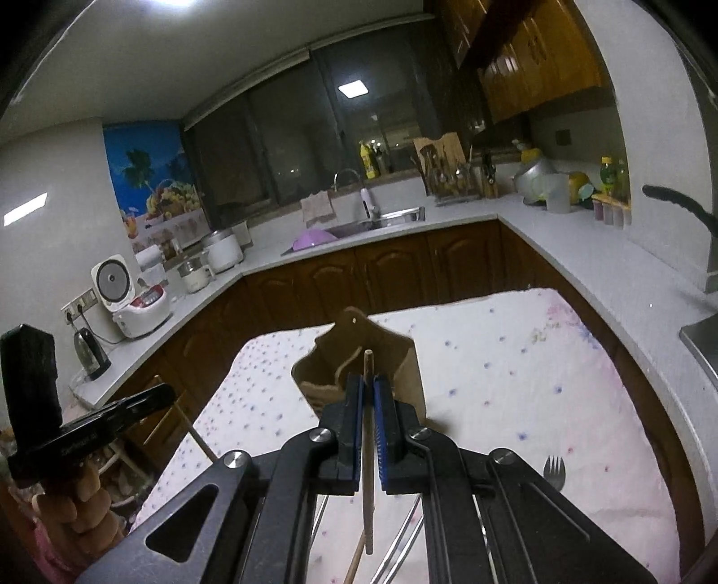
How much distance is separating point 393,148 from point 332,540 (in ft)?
6.458

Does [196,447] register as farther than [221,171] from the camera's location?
No

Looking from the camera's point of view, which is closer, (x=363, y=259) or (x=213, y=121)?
(x=363, y=259)

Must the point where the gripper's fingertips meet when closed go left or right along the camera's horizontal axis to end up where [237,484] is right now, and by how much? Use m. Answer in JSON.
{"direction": "left", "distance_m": 0.034}

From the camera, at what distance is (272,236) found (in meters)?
1.967

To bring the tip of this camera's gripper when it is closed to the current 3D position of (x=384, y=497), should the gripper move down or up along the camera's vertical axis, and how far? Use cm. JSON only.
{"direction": "down", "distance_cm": 19.2}

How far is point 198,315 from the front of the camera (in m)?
1.177

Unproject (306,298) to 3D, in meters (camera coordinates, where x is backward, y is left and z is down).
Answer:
(-1.521, 0.325, -0.057)

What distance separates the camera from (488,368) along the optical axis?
0.415 metres

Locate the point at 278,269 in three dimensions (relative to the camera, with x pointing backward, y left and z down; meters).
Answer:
(-1.463, 0.476, -0.214)

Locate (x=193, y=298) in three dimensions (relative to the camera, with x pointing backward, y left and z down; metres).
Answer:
(-1.338, 0.960, -0.060)

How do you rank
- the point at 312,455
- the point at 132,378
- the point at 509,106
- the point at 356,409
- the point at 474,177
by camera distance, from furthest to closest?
the point at 474,177 → the point at 509,106 → the point at 132,378 → the point at 356,409 → the point at 312,455

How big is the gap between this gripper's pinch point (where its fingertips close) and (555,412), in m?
0.325

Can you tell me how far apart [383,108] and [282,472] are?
2052 mm

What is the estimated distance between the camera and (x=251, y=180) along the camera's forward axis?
1.944 m

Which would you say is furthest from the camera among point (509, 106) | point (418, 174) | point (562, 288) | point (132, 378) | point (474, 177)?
point (418, 174)

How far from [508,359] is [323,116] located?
77.98 inches

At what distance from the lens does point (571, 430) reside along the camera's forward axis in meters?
0.258

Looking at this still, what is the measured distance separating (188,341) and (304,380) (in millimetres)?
1049

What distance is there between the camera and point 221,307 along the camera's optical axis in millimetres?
1338

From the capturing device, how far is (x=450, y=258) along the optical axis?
125.5 centimetres

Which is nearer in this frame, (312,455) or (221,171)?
(312,455)

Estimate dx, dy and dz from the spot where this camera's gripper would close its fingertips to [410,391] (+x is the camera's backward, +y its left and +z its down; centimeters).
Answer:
(-17.9, -5.2, 6.0)

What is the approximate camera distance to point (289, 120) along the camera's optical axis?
1.681 meters

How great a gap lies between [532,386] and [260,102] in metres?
2.417

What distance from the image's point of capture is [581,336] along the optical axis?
38.0 centimetres

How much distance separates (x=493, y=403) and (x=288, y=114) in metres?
2.202
